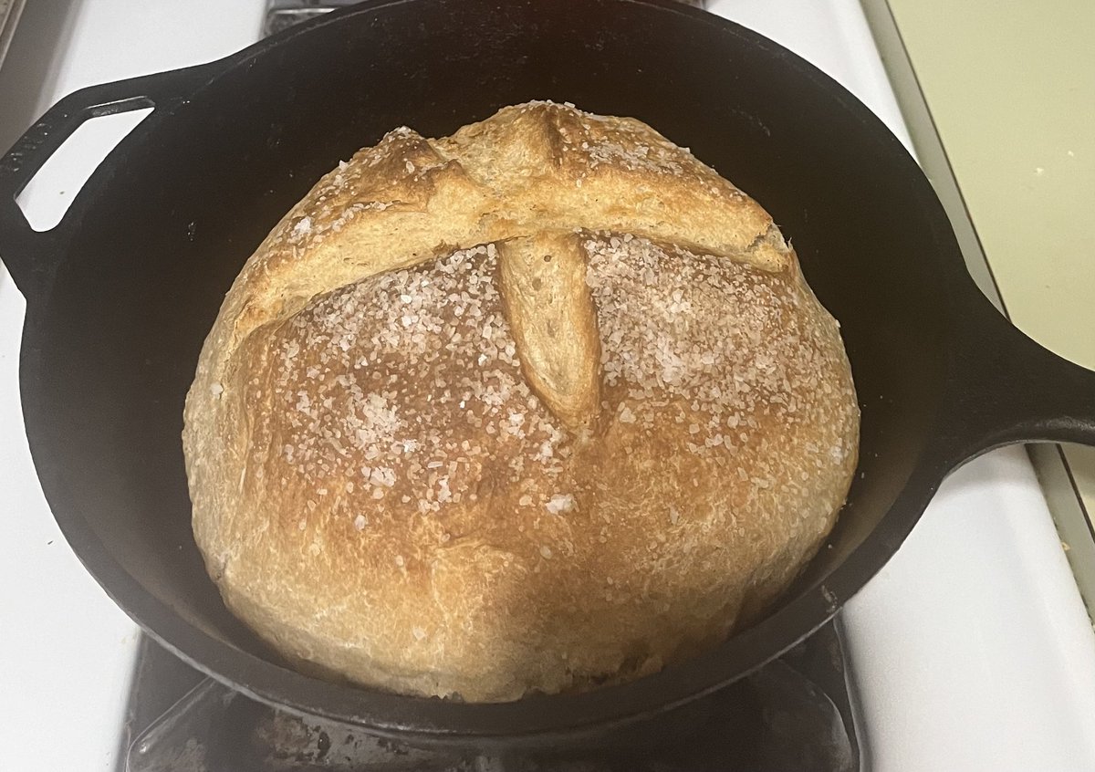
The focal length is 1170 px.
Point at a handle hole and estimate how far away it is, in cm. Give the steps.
Position in the image: (73, 166)
Edge pixels: (26, 220), (143, 108)
Size in pixels = √((143 − 26)² + (220 − 108)²) = 162 px
True size ≈ 6.2 cm
Depth = focal length × true size ÷ size in pixels = 1170 × 6.2 ÷ 162 = 44.8 cm
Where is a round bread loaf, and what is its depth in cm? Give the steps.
Position in the image: (516, 415)
Edge pixels: (193, 486), (834, 339)
Size in pixels = √((834 − 193)² + (486 − 339)²) = 658 px
True size ≈ 18.4 cm
Depth = focal length × true size ÷ size in pixels = 1170 × 18.4 ÷ 658 = 32.7 cm
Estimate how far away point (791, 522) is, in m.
0.33
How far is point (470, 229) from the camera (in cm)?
36.1
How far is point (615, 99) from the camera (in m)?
0.41
